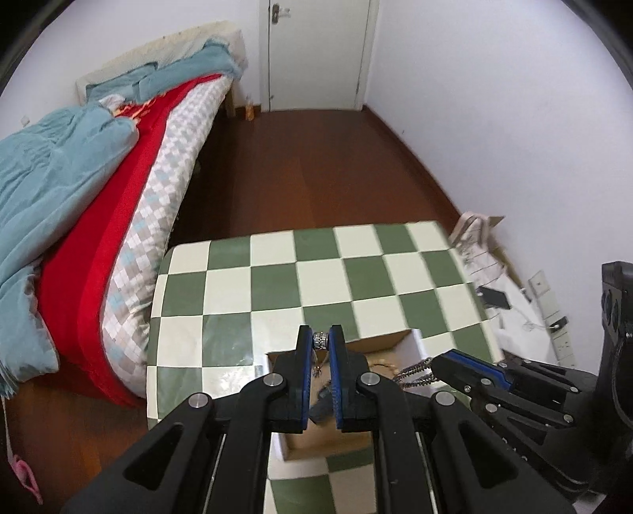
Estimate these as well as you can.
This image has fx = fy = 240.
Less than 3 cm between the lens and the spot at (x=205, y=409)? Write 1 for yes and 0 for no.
0
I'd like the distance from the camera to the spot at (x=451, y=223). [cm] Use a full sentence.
The estimated depth of the spot at (x=451, y=223) from the camera is 110.0 cm.
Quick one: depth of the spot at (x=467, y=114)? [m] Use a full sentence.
The camera sees the spot at (x=467, y=114) at a depth of 0.784 m.
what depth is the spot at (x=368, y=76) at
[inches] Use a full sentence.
The camera is separated from the spot at (x=368, y=76) by 61.7 in.
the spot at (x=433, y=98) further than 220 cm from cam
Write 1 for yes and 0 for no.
0
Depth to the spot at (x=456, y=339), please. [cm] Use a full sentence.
In this image, the depth of the spot at (x=456, y=339) is roughly 31.9 cm.
